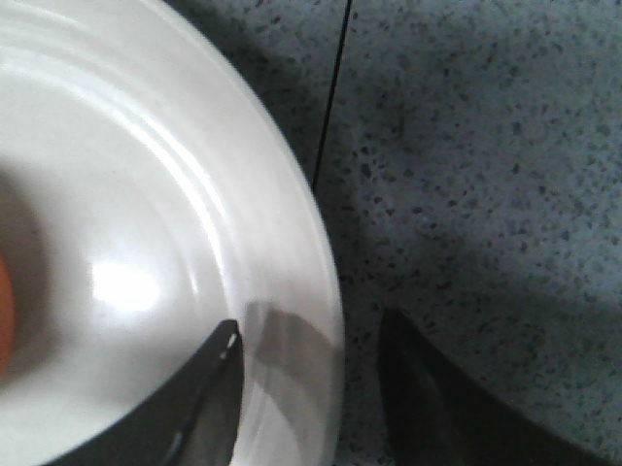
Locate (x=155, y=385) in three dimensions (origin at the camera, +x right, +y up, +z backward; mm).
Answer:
(-43, -46, -136)

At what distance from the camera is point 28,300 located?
0.13 meters

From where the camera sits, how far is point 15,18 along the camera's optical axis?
121 millimetres

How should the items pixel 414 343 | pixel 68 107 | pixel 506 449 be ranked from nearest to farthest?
pixel 506 449 < pixel 414 343 < pixel 68 107

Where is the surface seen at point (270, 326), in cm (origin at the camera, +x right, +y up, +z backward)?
(-1.0, -2.8, -12.6)

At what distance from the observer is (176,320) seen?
13.5 centimetres

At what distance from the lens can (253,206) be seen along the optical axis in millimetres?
125

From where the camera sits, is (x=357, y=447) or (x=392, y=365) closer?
(x=392, y=365)

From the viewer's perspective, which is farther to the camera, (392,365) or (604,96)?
(604,96)

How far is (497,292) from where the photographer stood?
13.9cm

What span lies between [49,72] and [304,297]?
0.296 feet

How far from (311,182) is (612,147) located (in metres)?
0.09

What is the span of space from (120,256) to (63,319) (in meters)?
0.02

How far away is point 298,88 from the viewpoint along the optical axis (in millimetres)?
135

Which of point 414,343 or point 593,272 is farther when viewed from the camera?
point 593,272

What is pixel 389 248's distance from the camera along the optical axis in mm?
138

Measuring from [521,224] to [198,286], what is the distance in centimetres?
9.4

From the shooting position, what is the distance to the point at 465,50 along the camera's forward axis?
13.5 centimetres

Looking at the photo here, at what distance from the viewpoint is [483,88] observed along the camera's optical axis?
13.6cm

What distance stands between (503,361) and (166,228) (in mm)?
104

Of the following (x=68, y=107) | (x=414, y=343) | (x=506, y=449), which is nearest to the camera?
(x=506, y=449)

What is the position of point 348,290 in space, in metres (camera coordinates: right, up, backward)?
(0.012, -0.020, -0.138)

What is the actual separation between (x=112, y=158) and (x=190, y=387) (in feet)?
0.25
